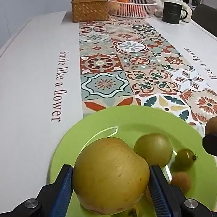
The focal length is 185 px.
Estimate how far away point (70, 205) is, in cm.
18.9
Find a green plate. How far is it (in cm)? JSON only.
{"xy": [83, 134], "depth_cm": 26.0}
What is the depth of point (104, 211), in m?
0.10
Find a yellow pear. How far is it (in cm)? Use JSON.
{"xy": [111, 176], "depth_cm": 9.6}
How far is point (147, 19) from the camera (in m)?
0.76
